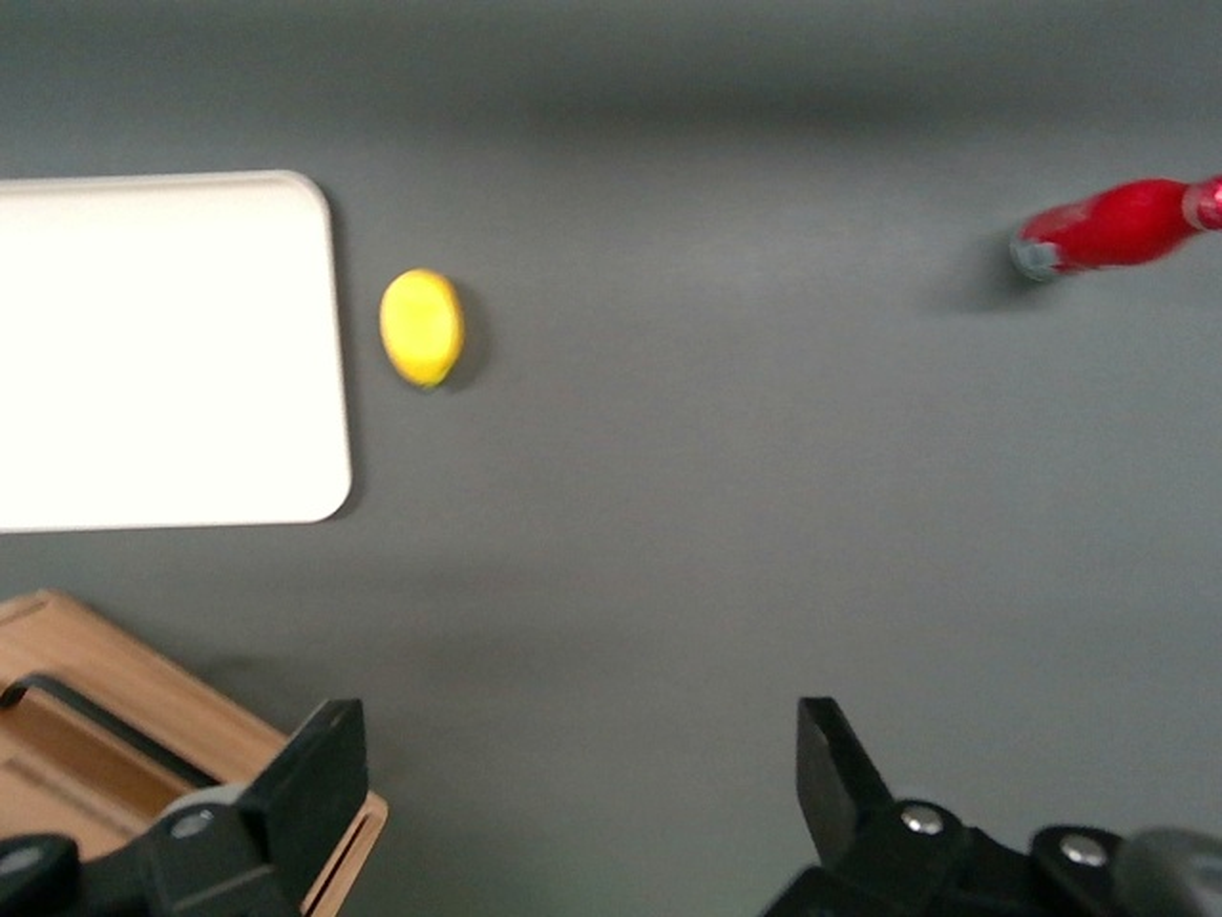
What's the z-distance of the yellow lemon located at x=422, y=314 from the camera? approx. 53.8 cm
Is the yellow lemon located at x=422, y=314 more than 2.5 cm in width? yep
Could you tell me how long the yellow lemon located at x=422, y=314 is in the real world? approx. 8.6 cm
